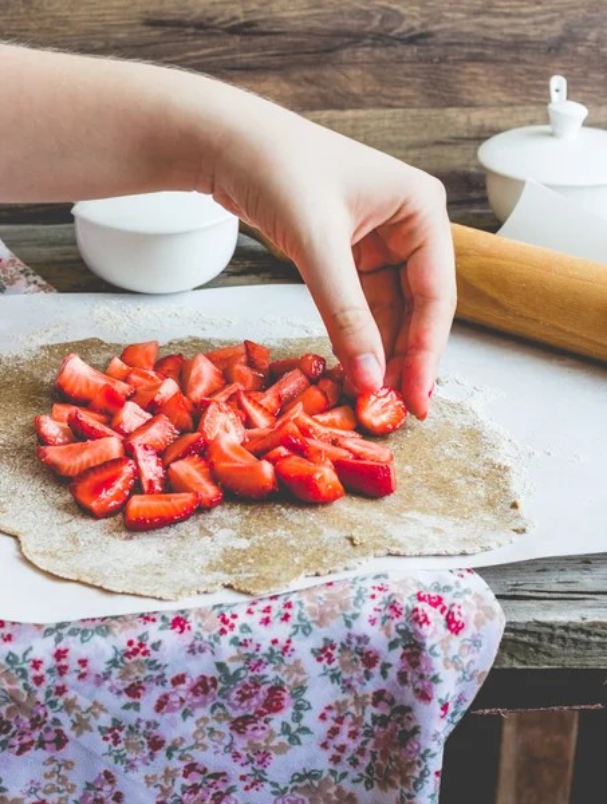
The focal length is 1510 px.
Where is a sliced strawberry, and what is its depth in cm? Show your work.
Location: (81, 454)
Edge pixels: (42, 461), (123, 448)
Size in the image = sqrt((123 - 42)^2 + (461 - 448)^2) = 82 px
True size: about 3.7 cm
Depth = focal length * true size / size in the image = 1510 * 3.7 / 82 = 68.1 cm
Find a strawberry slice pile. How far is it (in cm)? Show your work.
Location: (212, 432)
Edge pixels: (38, 434), (402, 424)
Size in the image = sqrt((402 - 38)^2 + (434 - 424)^2) = 364 px
True size: about 16.7 cm
Depth = focal length * true size / size in the image = 1510 * 16.7 / 364 = 69.3 cm
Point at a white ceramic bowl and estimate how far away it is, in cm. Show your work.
Location: (156, 240)
Edge pixels: (77, 237), (235, 243)
Size in the image = sqrt((235 - 77)^2 + (243 - 237)^2) = 158 px
True size: about 8.8 cm
Depth = focal length * true size / size in the image = 1510 * 8.8 / 158 = 84.1 cm
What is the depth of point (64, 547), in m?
0.626
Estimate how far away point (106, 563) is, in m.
0.615
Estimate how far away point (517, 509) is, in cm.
65.9
